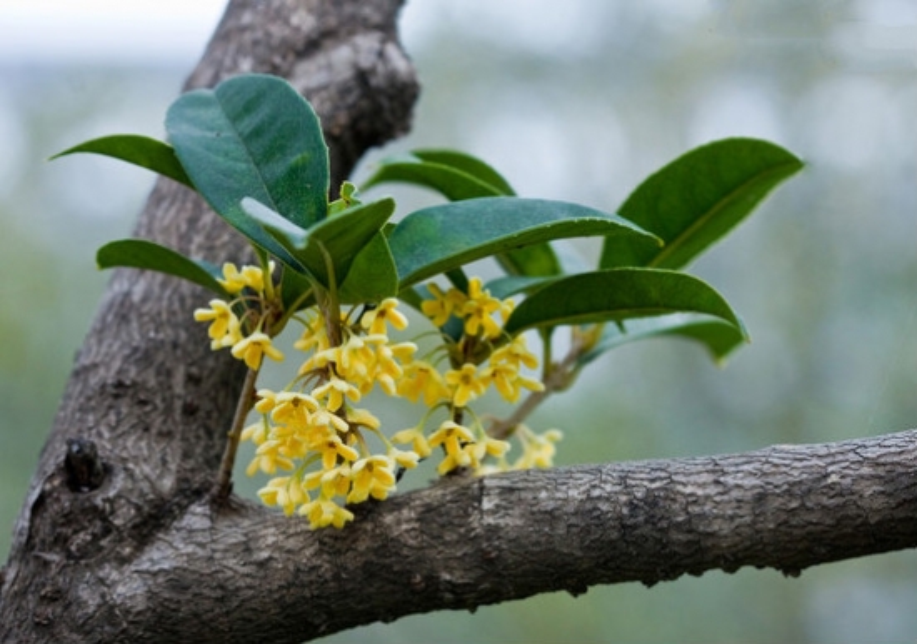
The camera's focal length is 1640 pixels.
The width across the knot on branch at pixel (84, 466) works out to 1 centimeter.
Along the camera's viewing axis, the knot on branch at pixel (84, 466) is 40 centimeters out.
